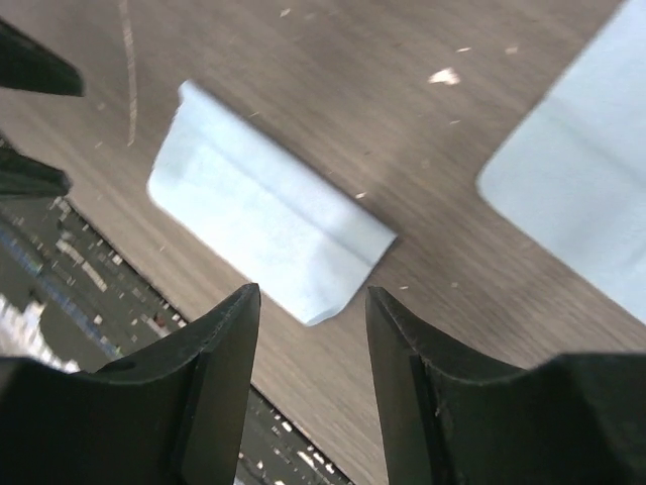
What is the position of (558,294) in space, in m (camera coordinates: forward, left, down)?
(0.170, -0.104, 0.021)

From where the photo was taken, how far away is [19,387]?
35 mm

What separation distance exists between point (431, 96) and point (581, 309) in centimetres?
11.3

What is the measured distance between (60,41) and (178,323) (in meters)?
0.188

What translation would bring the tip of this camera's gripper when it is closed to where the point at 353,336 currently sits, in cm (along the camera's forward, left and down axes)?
(5.8, -2.1, 2.9)

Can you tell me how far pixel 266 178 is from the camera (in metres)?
0.208

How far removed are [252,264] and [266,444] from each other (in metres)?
0.112

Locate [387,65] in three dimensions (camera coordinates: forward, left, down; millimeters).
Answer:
(178, -31, -82)

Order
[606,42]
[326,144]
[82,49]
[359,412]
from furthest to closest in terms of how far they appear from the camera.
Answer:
[82,49]
[359,412]
[326,144]
[606,42]

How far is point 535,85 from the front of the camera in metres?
0.160

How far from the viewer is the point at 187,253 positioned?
23.6cm

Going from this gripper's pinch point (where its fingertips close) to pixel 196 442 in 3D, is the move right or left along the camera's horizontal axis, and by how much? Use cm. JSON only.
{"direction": "left", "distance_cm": 2.1}

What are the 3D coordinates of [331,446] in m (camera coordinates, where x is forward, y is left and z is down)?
(0.225, -0.008, 0.113)

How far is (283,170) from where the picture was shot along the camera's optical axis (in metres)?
0.204

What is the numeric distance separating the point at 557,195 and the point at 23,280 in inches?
13.58

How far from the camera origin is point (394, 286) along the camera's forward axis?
195mm

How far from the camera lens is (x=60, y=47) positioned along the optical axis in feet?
0.794

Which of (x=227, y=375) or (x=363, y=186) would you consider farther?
(x=363, y=186)

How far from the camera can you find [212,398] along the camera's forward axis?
0.277 ft

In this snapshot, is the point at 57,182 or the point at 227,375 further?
the point at 57,182

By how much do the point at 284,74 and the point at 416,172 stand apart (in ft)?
0.267

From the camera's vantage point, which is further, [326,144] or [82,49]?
[82,49]

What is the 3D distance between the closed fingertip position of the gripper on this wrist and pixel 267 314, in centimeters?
8.1

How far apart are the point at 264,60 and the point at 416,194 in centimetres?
10.1

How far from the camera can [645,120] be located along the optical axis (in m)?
0.149

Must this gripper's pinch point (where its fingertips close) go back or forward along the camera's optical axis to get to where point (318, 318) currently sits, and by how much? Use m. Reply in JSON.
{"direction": "forward", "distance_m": 0.063}

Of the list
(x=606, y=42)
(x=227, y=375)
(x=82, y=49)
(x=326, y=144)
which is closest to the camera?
(x=227, y=375)
